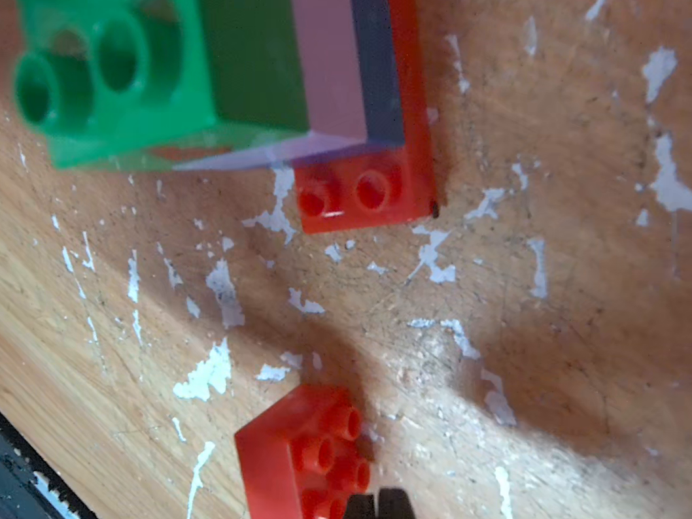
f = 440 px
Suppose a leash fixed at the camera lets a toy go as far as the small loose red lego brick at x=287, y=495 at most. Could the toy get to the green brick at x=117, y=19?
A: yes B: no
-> A
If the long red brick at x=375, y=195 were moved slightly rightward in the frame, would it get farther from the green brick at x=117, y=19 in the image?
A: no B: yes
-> B
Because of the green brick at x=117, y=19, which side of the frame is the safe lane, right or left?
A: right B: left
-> A
